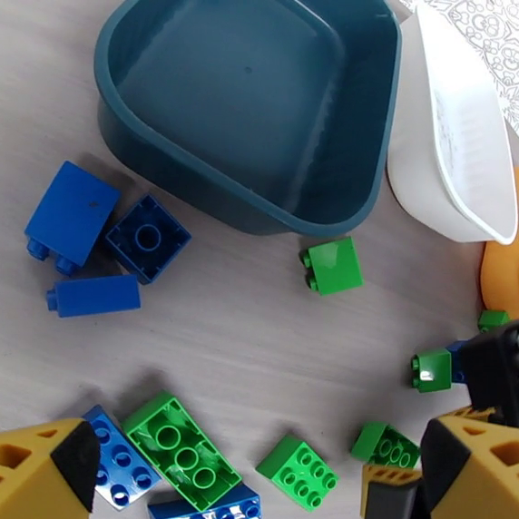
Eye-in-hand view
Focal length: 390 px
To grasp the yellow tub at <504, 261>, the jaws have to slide right.
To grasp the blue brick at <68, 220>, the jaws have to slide left.
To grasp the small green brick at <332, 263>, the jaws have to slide right.
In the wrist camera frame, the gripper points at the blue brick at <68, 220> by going up.
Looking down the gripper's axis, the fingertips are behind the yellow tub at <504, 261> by two hundred forty-four millimetres.
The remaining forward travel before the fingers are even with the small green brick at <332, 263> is one hundred fifty-six millimetres.
